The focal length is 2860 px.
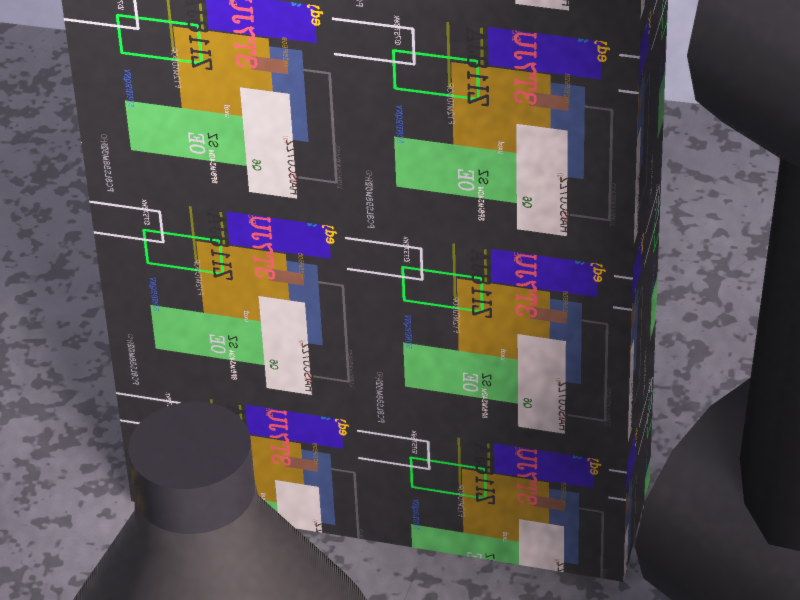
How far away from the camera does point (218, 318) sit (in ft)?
3.39

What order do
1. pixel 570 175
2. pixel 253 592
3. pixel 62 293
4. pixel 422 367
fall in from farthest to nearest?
pixel 62 293 > pixel 422 367 > pixel 570 175 > pixel 253 592

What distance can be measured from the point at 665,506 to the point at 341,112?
179 millimetres

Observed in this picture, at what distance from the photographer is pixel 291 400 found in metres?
1.05

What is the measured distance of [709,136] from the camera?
126.7 centimetres

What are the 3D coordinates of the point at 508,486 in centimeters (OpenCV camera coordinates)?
(4.0, 6.9, 105.4)

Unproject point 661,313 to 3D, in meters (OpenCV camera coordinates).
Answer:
(0.108, 0.006, 1.183)

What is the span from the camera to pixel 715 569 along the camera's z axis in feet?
2.83

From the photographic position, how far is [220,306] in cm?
102.8

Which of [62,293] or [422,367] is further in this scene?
[62,293]

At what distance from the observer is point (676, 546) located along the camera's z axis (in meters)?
0.87

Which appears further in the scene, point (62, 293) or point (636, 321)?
point (62, 293)

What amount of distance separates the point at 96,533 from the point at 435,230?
0.21 meters

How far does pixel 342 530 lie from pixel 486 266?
0.518ft

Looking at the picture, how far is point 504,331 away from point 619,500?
8.7cm

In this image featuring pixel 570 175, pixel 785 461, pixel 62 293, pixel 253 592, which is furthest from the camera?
pixel 62 293

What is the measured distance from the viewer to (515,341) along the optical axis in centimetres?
100.4

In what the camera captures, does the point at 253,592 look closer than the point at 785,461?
Yes

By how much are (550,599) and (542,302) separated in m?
0.14

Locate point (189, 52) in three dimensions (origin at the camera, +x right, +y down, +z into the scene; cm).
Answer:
(-7.0, -8.2, 95.1)

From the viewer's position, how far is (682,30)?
8.618 feet

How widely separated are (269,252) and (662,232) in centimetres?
26.8

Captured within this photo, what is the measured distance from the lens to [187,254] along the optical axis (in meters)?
1.01
